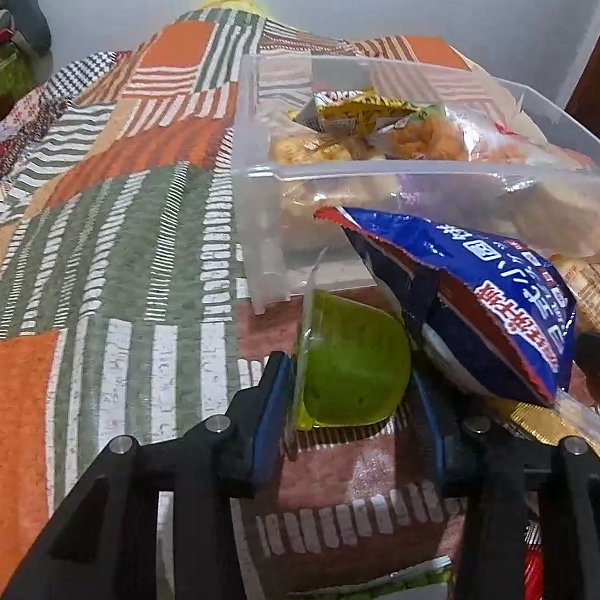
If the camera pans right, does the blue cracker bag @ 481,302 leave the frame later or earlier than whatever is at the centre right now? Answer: Later
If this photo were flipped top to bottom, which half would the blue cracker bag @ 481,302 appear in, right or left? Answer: Right
